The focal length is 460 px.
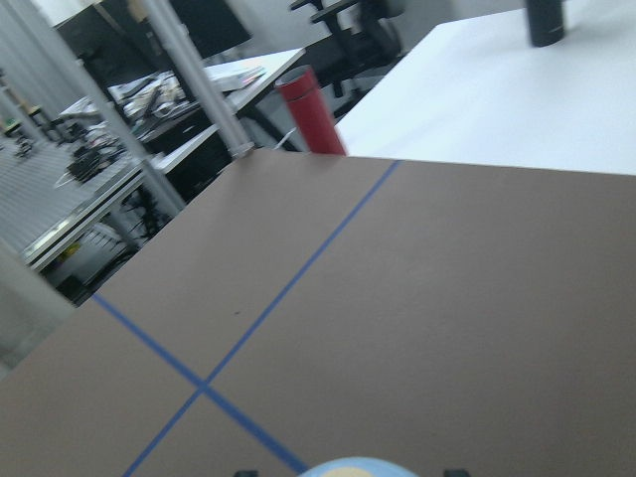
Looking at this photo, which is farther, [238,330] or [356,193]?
[356,193]

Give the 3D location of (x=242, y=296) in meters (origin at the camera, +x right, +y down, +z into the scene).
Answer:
(-0.096, 0.072, 0.589)

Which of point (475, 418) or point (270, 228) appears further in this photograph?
point (270, 228)

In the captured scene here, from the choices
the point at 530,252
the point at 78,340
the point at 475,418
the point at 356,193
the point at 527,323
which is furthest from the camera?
the point at 78,340

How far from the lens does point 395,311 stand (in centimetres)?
46.6

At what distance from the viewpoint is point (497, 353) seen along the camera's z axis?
15.21 inches

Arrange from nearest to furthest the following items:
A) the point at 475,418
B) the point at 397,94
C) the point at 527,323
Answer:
the point at 475,418 → the point at 527,323 → the point at 397,94

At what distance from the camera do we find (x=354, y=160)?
0.716 meters

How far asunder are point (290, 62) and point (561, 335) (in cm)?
152.4

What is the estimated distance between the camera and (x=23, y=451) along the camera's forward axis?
56.4 centimetres

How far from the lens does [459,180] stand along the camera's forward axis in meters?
0.568

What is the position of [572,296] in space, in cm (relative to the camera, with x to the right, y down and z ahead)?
(21.7, 4.8, 39.3)

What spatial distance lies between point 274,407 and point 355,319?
119 millimetres

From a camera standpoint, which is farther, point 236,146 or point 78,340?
point 236,146

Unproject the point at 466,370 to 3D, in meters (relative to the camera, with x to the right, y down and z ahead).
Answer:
(0.125, 0.109, 0.387)

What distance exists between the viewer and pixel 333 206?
0.650 meters

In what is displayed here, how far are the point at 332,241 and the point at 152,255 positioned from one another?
356 millimetres

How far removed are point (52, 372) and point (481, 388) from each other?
1.950 ft

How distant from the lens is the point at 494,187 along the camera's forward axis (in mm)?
532

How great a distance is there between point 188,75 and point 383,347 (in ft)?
2.122

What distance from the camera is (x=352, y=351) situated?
453 mm

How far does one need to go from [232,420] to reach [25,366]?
1.460ft

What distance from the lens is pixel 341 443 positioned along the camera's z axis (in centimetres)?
38.7
